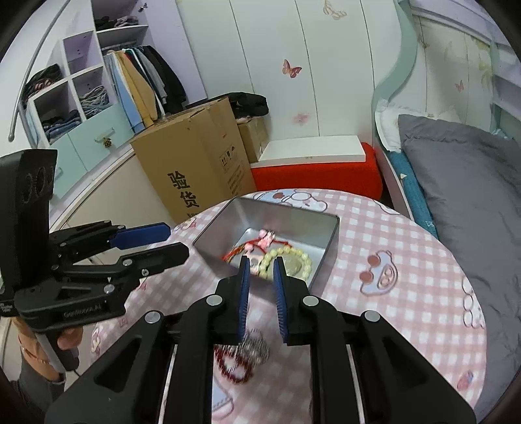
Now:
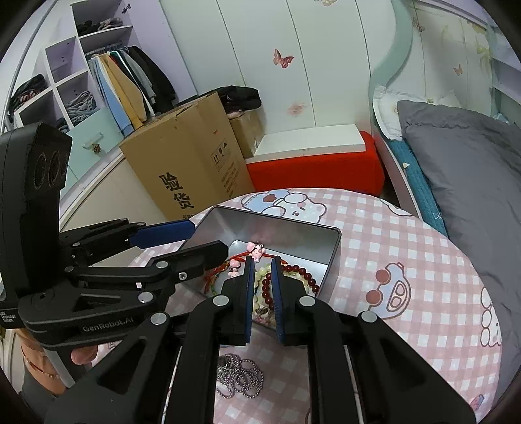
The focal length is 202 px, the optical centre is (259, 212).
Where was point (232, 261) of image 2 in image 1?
[246, 245]
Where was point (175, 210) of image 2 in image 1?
[180, 208]
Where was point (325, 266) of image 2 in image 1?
[323, 250]
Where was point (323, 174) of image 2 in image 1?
[324, 181]
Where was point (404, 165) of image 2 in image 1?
[401, 176]
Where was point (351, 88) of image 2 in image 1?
[355, 100]
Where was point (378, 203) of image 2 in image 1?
[371, 203]
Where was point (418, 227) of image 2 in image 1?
[405, 223]
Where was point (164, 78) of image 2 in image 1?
[176, 80]
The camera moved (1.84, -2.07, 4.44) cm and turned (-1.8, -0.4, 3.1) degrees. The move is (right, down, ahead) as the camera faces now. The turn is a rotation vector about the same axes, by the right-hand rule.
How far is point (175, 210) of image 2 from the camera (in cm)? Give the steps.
Same point in image 1: (180, 208)
Lens distortion: too large to triangulate
Estimated depth ~ 100.5 cm
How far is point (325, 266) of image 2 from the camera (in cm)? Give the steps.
Same point in image 1: (323, 250)
Lens distortion: small
With the camera's turn undone = (323, 250) rotated by (1.8, 0.4, -3.1) degrees = (326, 240)
Disparity in y = 240 - 266 = -26 px
Pixels from centre = 240 - 212 = 28 px
Depth = (focal length * move down - pixels from centre * move ahead) / disparity = (202 * (-2.07) - 28 * 4.44) / (-26) = (-418.14 - 124.32) / (-26) = -542.46 / (-26) = 20.9 cm
